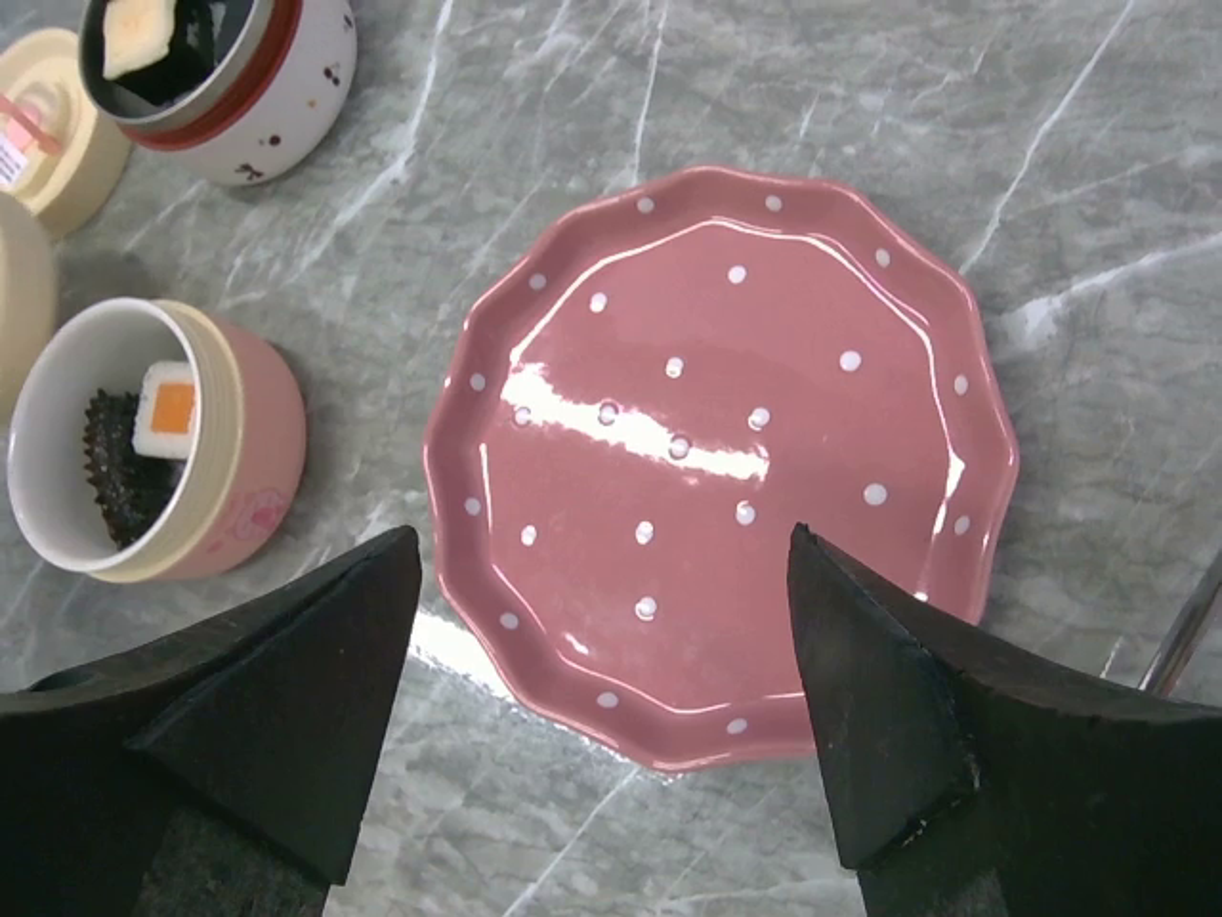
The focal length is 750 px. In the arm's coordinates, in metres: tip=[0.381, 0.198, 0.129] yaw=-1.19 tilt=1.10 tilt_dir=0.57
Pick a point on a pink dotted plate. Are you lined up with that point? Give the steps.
Pink dotted plate: at (722, 358)
Spot straight below the gripper: (729, 568)
Gap right in the image ≈ 0.001 m
Gap up in the image ≈ 0.072 m
Image right, in the arm's axes = (cos(yaw), sin(yaw)) = (cos(-1.19), sin(-1.19)) = (0.372, -0.928)
Image up, in the arm's axes = (-sin(yaw), cos(yaw)) = (0.928, 0.372)
Move = gap right · image right + gap up · image up = 0.001 · (0.372, -0.928) + 0.072 · (0.928, 0.372) = (0.067, 0.026) m
Target = tip + move = (0.381, 0.198) + (0.067, 0.026) = (0.448, 0.224) m
Distance to move = √(0.067² + 0.026²) = 0.072 m
Lined up (within 0.02 m)? 0.072 ≥ 0.02, so no
